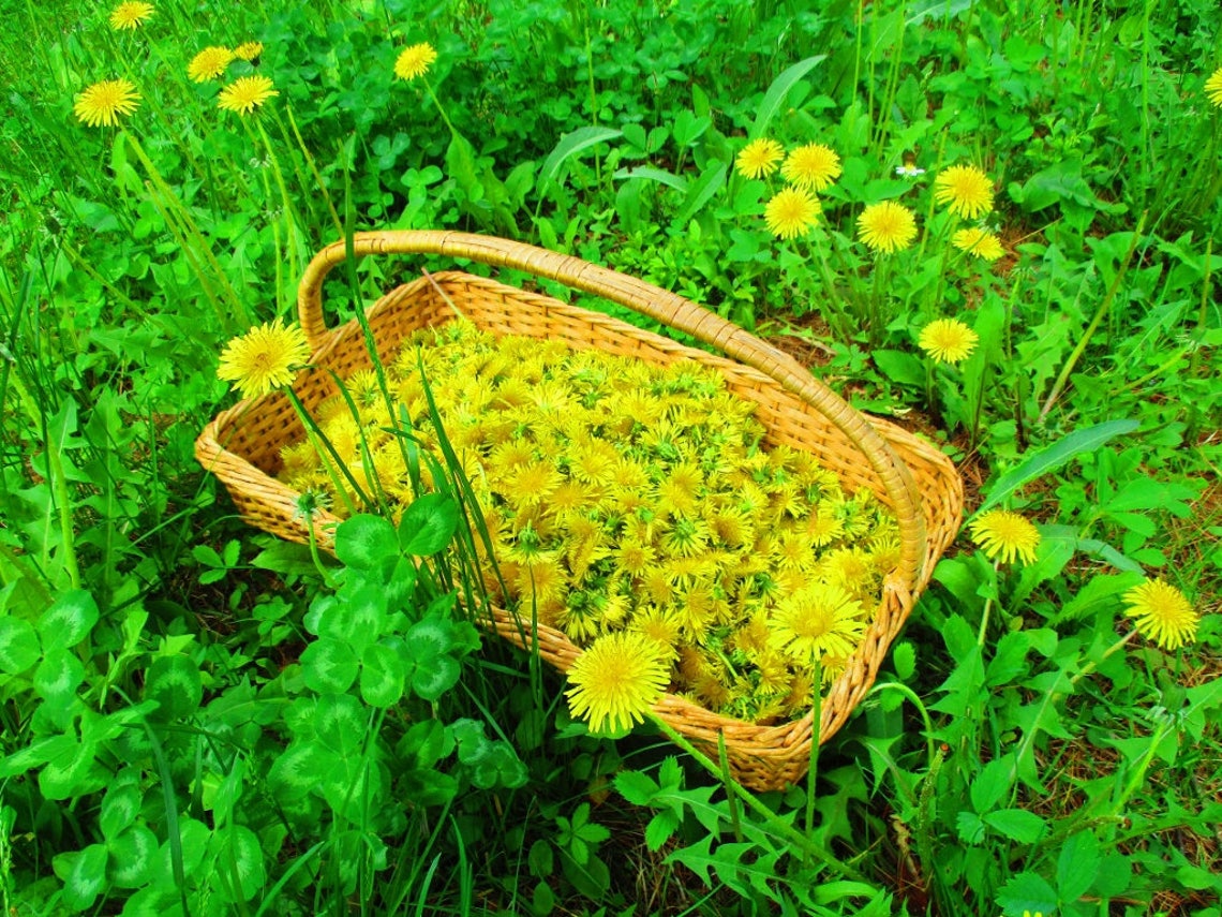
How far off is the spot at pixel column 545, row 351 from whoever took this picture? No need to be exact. 29 inches
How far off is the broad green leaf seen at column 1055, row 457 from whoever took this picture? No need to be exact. 24 inches
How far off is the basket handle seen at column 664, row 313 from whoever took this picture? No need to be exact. 23 inches
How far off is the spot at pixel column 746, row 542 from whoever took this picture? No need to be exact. 25 inches
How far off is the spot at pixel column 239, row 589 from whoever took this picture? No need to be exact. 27 inches
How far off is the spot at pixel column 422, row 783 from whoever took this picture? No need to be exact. 20 inches
